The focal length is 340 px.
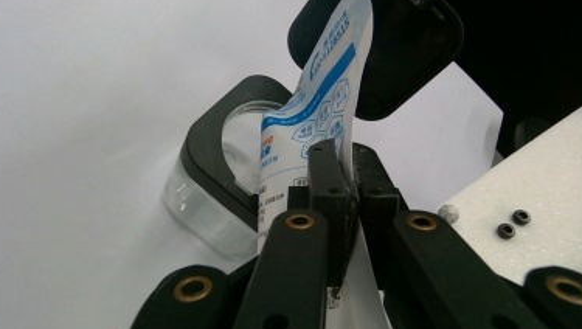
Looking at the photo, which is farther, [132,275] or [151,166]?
[151,166]

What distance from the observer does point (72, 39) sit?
9.28 inches

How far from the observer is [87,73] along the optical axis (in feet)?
0.756

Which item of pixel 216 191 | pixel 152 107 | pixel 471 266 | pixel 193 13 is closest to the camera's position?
pixel 471 266

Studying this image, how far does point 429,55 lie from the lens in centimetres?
16.1

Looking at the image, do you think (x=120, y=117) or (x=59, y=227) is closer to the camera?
(x=59, y=227)

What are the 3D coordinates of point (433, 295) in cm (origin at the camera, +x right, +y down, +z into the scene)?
(2.4, 2.2, 5.5)

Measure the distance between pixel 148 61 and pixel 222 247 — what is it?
0.150 m

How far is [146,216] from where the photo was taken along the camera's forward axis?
0.688 feet

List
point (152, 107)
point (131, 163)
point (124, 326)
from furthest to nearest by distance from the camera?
point (152, 107) → point (131, 163) → point (124, 326)

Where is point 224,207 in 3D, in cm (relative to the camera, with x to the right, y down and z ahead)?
(-3.2, 2.0, 16.2)

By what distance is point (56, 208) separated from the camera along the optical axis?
0.191 m

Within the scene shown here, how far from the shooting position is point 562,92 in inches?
20.87

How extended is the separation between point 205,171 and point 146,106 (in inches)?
4.61

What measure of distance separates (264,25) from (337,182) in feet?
0.916

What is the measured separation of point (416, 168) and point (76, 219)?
11.56 inches

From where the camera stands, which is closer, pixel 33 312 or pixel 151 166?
pixel 33 312

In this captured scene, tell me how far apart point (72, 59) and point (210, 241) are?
0.502 feet

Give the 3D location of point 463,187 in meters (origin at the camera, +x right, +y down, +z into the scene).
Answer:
(0.193, 0.025, 0.368)

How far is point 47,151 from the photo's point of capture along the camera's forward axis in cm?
20.1

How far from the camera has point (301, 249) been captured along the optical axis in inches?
2.62

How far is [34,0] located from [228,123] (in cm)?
18.3

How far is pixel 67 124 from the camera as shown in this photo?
212 mm
